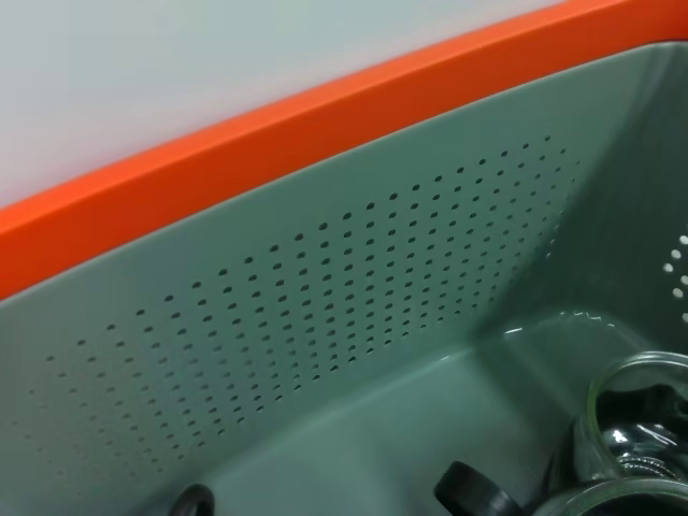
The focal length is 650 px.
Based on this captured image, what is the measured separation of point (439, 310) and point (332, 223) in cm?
11.3

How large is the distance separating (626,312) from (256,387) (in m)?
0.211

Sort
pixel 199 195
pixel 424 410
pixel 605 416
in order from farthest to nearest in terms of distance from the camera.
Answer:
1. pixel 424 410
2. pixel 605 416
3. pixel 199 195

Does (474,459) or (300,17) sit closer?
(300,17)

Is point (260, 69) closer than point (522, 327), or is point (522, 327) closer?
point (260, 69)

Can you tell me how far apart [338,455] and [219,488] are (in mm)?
62

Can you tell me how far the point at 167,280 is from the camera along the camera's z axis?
8.79 inches

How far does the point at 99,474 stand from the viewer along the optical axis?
11.03 inches

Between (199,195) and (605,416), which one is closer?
(199,195)

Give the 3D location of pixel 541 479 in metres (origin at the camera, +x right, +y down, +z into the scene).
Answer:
(0.101, 0.108, 0.328)

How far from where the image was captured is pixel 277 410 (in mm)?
328

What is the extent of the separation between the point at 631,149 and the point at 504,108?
0.090 metres

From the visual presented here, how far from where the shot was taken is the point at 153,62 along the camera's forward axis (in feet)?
0.644

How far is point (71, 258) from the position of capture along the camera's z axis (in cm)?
19.7

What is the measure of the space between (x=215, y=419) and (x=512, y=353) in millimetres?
176

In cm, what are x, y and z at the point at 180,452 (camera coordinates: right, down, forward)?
(-7.2, 8.8, 30.4)

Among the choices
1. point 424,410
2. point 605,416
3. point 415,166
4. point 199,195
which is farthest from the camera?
point 424,410

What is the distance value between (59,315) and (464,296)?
0.673 feet

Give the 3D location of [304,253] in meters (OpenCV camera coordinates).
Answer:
(-0.012, -0.004, 0.253)

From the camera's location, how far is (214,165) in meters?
0.203

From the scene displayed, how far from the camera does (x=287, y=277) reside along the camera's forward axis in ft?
0.846

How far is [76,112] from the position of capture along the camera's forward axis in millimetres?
194

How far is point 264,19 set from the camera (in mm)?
204
